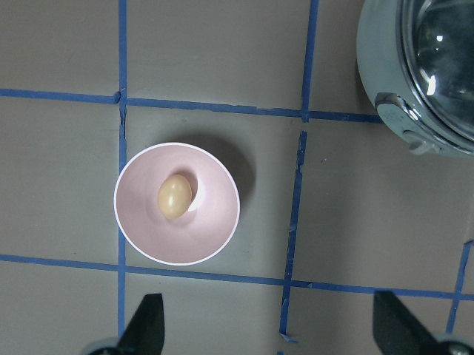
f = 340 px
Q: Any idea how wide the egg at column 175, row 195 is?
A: 4.2 centimetres
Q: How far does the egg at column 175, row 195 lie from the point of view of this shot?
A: 43.1 centimetres
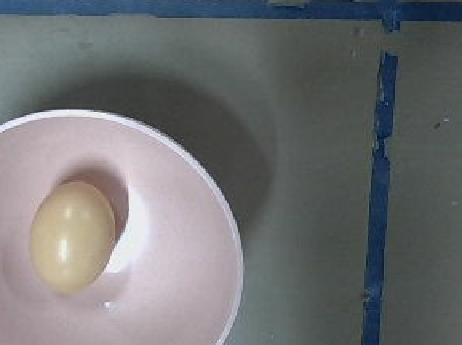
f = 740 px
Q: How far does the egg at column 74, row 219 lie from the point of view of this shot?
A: 36.8 centimetres
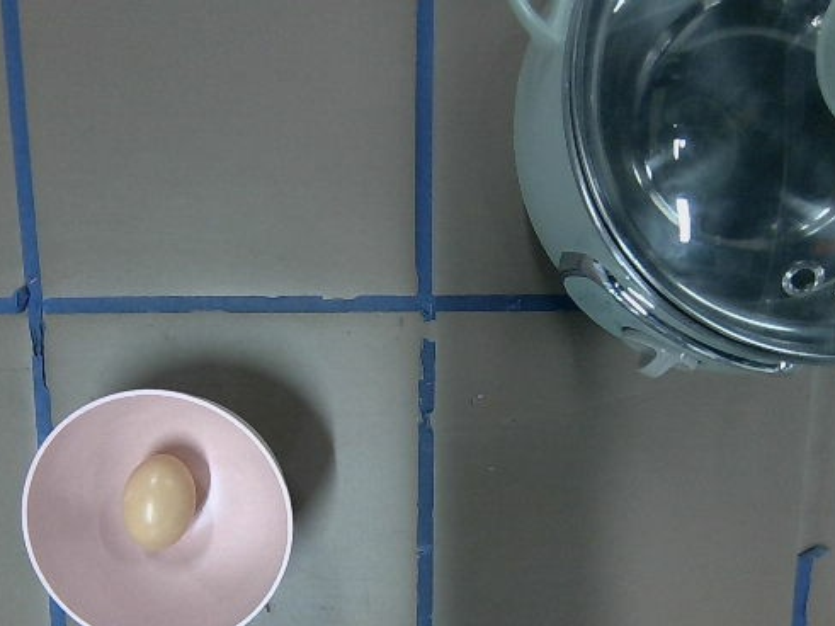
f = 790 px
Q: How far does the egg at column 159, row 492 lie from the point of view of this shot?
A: 45.9 centimetres
